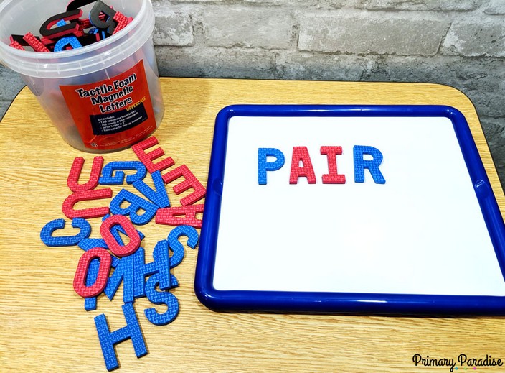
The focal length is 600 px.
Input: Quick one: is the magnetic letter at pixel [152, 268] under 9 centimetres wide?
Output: yes
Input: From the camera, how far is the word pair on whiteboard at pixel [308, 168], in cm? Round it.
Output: 65 centimetres
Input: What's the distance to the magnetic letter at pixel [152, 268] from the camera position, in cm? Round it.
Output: 58 centimetres
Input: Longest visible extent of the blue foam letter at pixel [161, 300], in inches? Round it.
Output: 2 inches
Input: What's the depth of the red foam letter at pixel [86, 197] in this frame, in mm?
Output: 634 millimetres
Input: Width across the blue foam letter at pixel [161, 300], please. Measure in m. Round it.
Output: 0.03 metres
